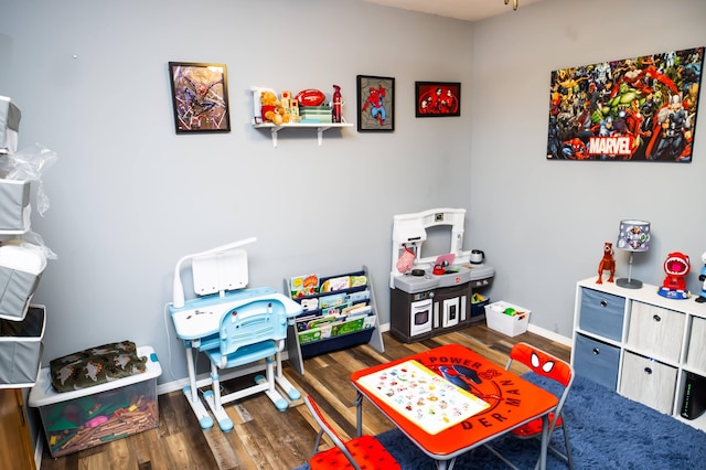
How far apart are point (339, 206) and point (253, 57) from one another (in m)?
1.17

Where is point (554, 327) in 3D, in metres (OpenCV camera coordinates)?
(1.58, 0.72, 3.57)

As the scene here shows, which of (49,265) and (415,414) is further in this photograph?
(49,265)

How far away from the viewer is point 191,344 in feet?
8.16

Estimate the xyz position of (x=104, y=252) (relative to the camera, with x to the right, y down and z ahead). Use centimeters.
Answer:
(-143, 10, 261)

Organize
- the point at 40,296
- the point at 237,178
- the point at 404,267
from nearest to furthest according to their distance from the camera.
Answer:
the point at 40,296
the point at 237,178
the point at 404,267

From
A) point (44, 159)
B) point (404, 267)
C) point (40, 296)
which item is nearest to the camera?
point (44, 159)

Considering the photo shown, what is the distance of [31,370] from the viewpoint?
1538 mm

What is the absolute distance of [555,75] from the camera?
3303mm

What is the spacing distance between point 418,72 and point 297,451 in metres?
2.85

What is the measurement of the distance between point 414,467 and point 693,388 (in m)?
1.61

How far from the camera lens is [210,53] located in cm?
273

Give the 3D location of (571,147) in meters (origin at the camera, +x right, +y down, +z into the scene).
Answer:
(1.57, -0.63, 3.27)

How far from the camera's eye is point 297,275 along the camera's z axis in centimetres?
330

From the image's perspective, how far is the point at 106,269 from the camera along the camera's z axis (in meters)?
2.63

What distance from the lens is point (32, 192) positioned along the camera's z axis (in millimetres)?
2381

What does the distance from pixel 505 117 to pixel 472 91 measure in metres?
0.44

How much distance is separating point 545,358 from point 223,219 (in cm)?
203

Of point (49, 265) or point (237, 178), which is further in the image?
point (237, 178)

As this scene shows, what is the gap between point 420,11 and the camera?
3529 mm

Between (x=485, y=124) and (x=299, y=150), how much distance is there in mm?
1721

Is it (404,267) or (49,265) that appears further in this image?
(404,267)

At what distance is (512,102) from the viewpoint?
3654 mm
